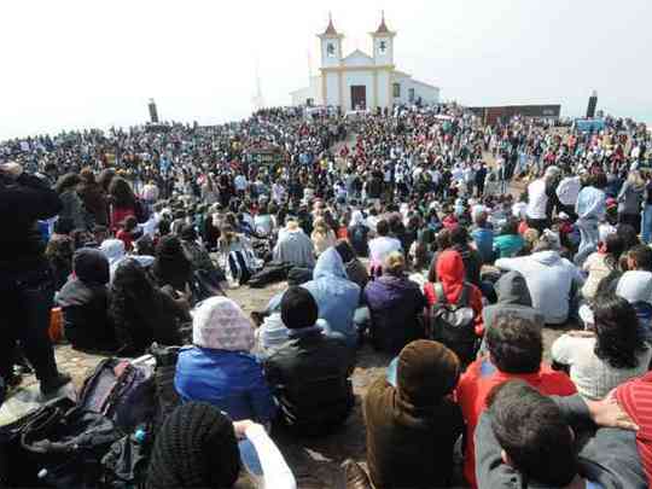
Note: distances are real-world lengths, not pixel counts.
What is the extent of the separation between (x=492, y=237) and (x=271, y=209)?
4.79 m

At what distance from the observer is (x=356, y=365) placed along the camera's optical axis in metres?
4.46

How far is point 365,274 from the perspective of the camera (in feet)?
19.5

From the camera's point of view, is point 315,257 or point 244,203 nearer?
point 315,257

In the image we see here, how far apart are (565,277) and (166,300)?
398cm

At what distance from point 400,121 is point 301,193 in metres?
19.6

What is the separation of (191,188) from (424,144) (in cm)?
1454

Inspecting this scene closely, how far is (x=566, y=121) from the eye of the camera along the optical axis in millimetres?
33255

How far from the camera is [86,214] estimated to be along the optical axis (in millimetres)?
7433

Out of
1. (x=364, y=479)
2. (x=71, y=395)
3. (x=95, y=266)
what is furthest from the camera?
(x=95, y=266)

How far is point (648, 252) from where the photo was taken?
396 centimetres

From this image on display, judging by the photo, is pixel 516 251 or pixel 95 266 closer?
pixel 95 266

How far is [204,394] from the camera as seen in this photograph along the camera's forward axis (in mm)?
2817

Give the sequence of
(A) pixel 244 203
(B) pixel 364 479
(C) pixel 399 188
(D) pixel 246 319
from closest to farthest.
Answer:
(B) pixel 364 479 < (D) pixel 246 319 < (A) pixel 244 203 < (C) pixel 399 188

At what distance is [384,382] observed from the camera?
258cm

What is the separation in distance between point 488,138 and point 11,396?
28700mm

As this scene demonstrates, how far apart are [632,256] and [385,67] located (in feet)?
159

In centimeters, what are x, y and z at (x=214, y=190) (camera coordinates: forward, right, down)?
(1623, -379, -186)

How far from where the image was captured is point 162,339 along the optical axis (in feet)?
13.2

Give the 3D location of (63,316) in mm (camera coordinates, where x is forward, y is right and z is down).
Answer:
(4442, -2409, 666)

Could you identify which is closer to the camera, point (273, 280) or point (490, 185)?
point (273, 280)

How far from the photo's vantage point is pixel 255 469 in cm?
214

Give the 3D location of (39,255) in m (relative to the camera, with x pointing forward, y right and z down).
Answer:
(3.44, -2.03, 0.08)
